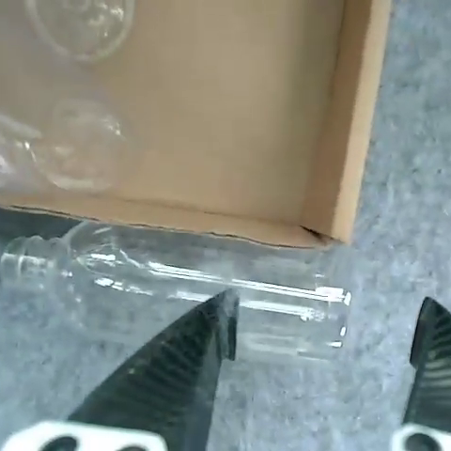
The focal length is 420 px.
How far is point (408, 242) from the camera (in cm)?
16.1
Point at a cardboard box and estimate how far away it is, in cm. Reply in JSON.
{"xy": [246, 98], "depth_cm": 15.8}
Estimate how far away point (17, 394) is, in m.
0.166
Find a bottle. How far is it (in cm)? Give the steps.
Location: (123, 281)
Opposite edges: (0, 269), (347, 312)
Apparent size = √((347 - 0)² + (312 - 269)²) = 350 px
Physical size ≈ 13.4 cm
Depth = focal length · physical size / apparent size = 420 · 13.4 / 350 = 16.1 cm
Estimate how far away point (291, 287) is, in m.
0.162
